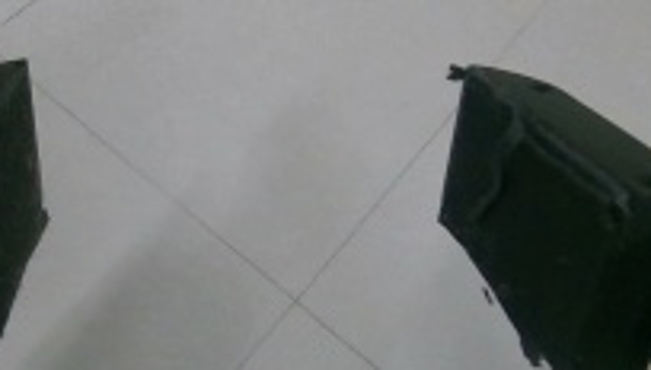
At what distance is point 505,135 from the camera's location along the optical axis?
0.09 meters

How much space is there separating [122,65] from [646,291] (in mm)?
114

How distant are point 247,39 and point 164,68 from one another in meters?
0.02

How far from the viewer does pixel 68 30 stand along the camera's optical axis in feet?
0.51

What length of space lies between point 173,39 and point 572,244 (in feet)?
0.35

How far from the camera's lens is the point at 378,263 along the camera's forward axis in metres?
0.14

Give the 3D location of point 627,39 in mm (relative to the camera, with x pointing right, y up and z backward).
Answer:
(71, 35, -182)

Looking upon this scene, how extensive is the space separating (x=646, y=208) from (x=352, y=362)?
70mm

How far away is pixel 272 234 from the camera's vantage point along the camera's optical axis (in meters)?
0.14

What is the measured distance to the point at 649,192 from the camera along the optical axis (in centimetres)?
7.7

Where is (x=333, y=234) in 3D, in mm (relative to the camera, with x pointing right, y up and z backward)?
(1, -10, -144)

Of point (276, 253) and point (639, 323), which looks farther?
point (276, 253)

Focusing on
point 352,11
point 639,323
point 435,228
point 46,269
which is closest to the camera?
point 639,323

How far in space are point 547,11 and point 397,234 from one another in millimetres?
75

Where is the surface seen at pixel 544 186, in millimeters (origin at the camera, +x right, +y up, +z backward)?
(25, 0, -87)

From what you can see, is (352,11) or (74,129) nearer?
(74,129)

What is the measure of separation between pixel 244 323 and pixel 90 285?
0.100ft

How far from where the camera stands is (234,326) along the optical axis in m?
0.13

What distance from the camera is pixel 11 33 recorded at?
0.15 metres

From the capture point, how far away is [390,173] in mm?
153

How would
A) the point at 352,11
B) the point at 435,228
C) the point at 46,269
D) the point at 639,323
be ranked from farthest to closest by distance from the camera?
the point at 352,11
the point at 435,228
the point at 46,269
the point at 639,323

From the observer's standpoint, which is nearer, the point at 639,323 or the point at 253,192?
the point at 639,323

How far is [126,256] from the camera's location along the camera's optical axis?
0.13m
